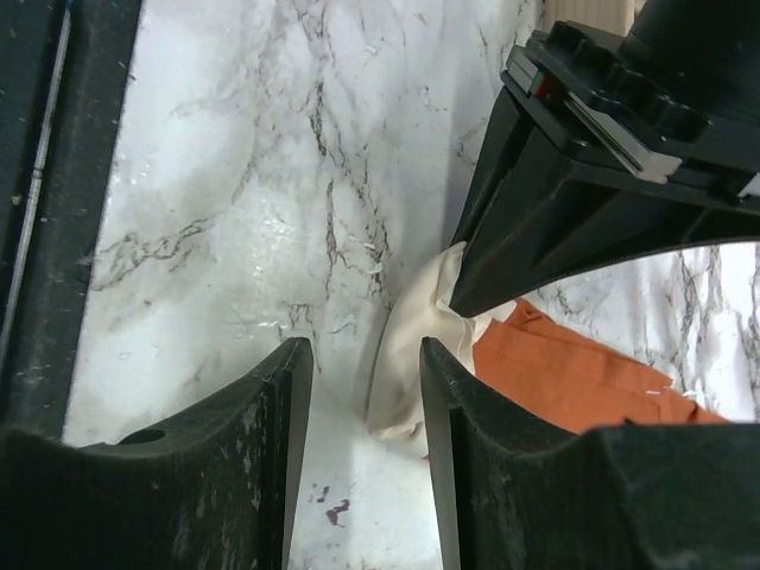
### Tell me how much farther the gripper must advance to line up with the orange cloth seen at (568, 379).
26mm more.

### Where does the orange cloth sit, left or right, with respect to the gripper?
Right, as far as I can tell.

